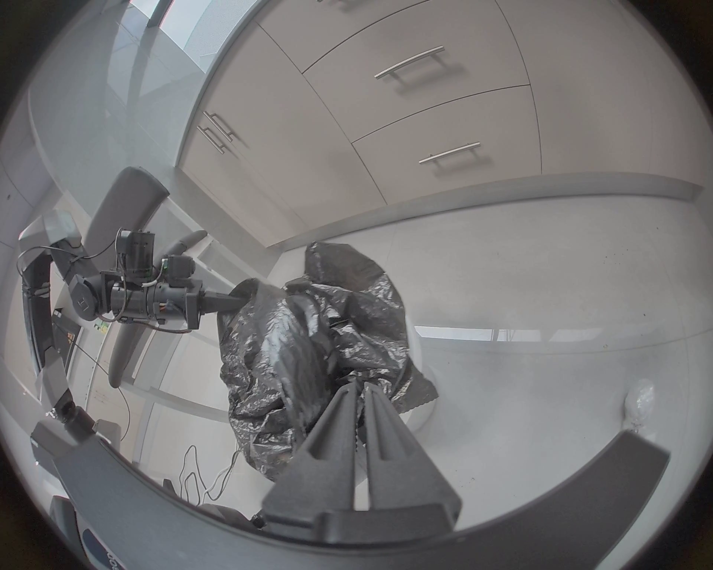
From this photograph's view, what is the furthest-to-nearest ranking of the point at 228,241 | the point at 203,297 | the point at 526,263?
the point at 228,241
the point at 526,263
the point at 203,297

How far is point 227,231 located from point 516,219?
123.1 centimetres

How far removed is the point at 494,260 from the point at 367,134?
0.451 metres

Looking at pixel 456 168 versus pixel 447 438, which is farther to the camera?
pixel 456 168

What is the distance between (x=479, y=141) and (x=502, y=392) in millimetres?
530

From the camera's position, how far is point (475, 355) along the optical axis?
32.6cm

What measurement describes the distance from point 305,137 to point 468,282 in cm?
59.1

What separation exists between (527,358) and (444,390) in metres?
0.168

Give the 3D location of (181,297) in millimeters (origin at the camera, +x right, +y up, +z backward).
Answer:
(-239, -16, -204)

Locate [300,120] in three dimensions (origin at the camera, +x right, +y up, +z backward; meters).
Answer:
(-0.152, 0.451, -0.412)

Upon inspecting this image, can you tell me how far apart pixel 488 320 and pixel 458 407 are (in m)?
0.183

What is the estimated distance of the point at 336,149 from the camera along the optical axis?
0.472 meters

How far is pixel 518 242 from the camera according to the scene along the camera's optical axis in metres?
0.391

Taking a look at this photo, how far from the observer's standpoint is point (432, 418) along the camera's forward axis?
0.301 m

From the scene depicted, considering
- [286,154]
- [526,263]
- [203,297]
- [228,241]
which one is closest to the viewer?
[203,297]

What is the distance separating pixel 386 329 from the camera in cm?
12.9

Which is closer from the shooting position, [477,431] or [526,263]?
[477,431]

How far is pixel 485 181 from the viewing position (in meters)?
0.408

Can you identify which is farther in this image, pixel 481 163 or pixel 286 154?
pixel 286 154

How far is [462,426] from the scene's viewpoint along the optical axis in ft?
0.867

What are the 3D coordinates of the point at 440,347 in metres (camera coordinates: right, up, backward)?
(0.179, -0.130, -0.375)

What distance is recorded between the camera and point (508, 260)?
1.265ft

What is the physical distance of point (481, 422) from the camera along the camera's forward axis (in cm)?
25.3
